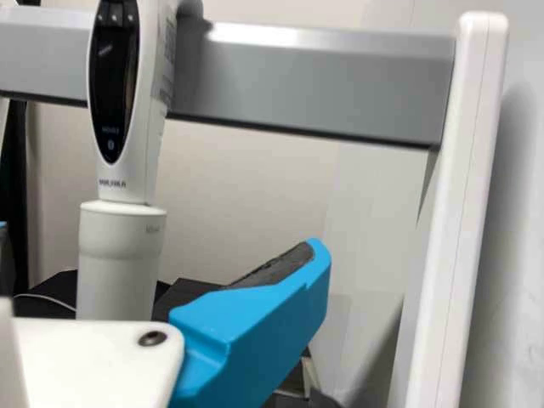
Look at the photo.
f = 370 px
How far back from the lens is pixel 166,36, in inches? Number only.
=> 6.9
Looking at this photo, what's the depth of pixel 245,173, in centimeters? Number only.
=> 82.8
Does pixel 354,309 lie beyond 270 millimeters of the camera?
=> yes
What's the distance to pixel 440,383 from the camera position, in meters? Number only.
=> 0.151
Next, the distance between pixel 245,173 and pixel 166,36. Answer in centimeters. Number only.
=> 65.3
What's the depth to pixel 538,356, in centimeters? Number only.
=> 15.4
